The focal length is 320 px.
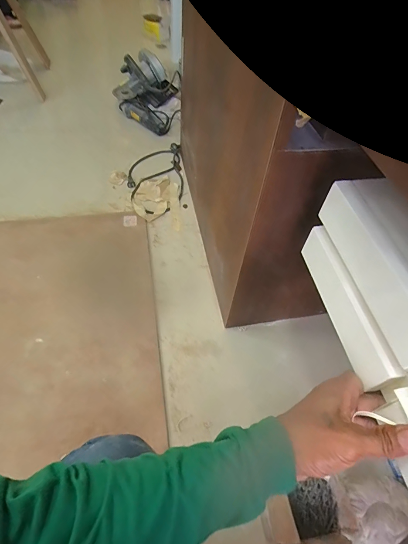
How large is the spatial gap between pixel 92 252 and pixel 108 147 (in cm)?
87.0

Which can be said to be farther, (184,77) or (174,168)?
(174,168)

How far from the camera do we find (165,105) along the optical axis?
1370 mm

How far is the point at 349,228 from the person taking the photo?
0.348 m

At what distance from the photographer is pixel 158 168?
3.737 ft

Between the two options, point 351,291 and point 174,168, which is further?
point 174,168

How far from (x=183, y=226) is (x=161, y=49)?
1356 millimetres

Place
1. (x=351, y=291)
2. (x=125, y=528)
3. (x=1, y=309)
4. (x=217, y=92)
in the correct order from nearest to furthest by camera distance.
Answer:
(x=125, y=528)
(x=351, y=291)
(x=217, y=92)
(x=1, y=309)

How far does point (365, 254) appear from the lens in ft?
1.070

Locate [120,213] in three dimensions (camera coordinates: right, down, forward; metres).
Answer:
(-0.265, -0.186, 1.003)

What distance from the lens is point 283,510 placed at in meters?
0.582

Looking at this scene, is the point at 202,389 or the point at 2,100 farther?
the point at 2,100

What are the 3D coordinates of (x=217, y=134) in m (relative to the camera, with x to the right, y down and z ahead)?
(0.028, -0.293, 0.673)

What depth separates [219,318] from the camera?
829 mm

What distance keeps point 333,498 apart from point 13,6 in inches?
73.43

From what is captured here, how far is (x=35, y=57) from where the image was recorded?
1.372 metres

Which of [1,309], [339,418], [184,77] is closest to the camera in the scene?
[339,418]

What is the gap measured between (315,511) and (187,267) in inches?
24.39

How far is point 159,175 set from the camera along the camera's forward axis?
112.4cm

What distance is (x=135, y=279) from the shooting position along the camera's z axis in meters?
0.882

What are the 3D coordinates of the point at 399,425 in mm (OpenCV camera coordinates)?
(175, 137, 283)

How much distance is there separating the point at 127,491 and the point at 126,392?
47.2cm

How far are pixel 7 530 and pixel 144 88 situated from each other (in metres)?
1.404
